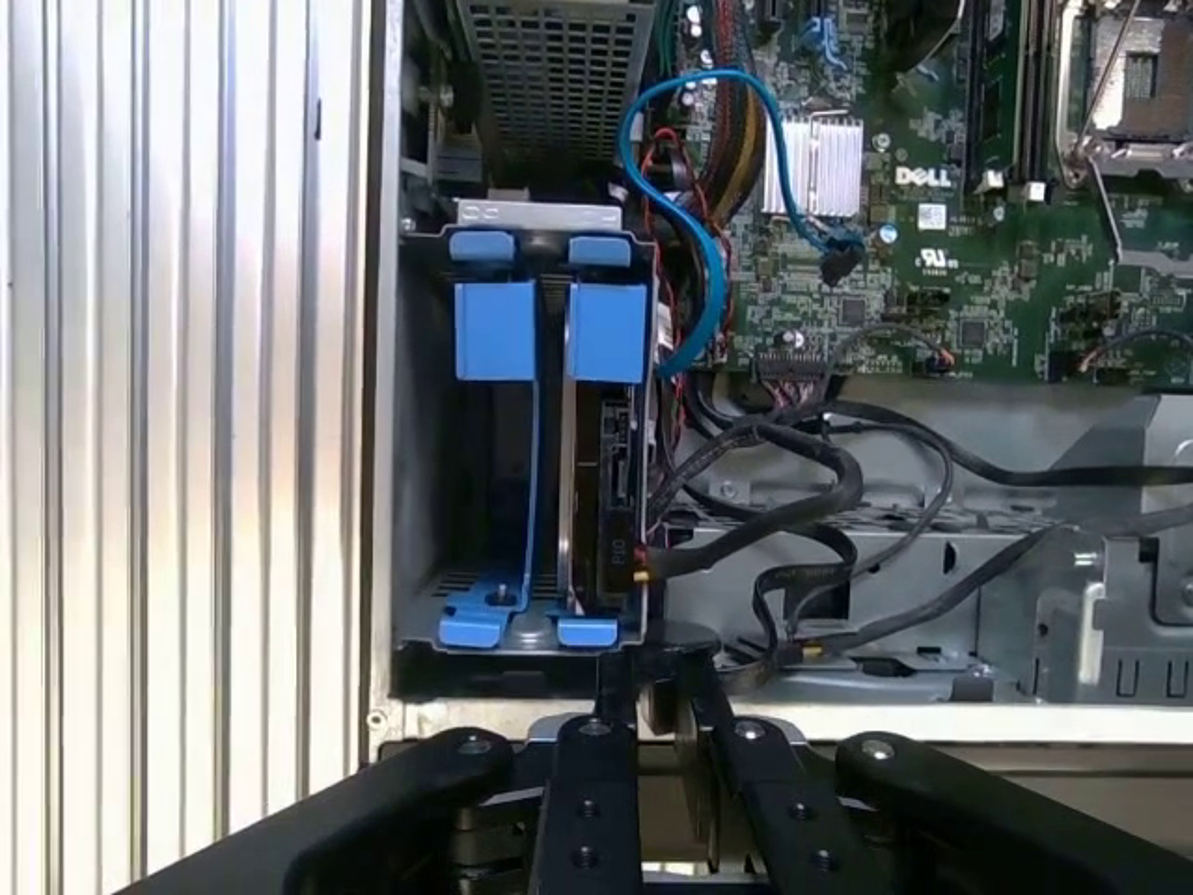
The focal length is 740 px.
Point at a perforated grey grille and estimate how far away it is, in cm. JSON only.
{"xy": [562, 60], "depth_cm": 22.0}
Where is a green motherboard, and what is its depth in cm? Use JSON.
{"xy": [1013, 278], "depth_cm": 34.5}
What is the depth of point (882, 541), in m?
0.266
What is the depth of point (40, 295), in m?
0.337
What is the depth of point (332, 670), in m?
0.351
